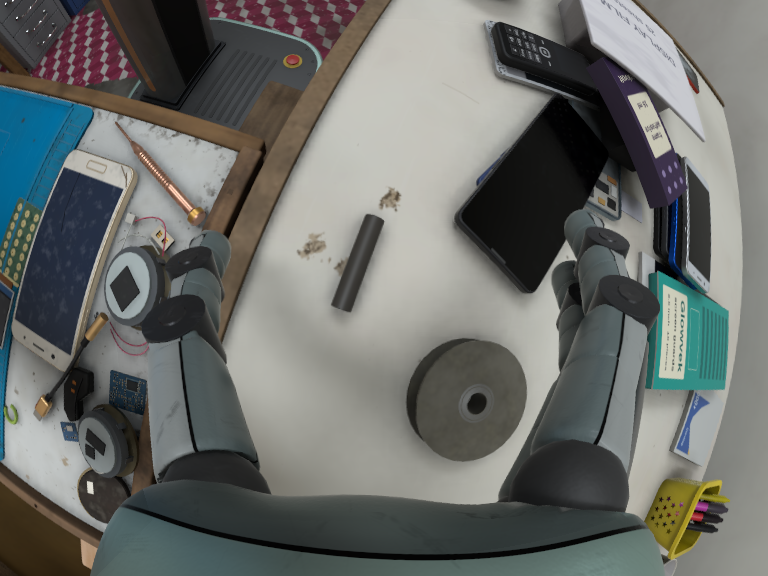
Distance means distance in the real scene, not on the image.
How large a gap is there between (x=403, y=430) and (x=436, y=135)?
19.9 cm

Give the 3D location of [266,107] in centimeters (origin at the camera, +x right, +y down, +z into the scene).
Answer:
(-10.2, -15.6, 25.7)

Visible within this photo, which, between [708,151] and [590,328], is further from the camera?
[708,151]

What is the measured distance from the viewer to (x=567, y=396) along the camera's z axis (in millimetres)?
50

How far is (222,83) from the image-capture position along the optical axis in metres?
0.657

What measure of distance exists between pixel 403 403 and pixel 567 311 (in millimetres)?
129

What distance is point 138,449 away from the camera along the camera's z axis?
155 mm

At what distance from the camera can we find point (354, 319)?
0.201 metres

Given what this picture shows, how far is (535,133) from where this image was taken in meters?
0.228

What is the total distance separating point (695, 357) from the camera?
26.2 centimetres

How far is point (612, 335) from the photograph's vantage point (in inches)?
2.23

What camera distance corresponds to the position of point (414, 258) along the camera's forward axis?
21.2cm

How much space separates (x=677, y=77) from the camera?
22.6cm

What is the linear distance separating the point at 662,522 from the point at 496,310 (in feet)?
1.221

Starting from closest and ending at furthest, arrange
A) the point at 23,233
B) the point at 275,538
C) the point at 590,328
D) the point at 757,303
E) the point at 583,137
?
1. the point at 275,538
2. the point at 590,328
3. the point at 23,233
4. the point at 583,137
5. the point at 757,303

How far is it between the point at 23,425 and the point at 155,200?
0.679 feet

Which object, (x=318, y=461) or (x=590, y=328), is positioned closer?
(x=590, y=328)

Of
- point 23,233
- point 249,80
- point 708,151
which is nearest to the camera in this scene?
point 23,233

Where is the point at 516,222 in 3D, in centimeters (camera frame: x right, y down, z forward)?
(8.9, -4.4, 21.7)

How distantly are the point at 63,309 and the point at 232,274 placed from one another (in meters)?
0.126

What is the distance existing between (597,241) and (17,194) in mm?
351

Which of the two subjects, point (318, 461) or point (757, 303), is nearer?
point (318, 461)

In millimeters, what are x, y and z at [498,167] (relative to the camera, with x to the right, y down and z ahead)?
(78, -82, 216)
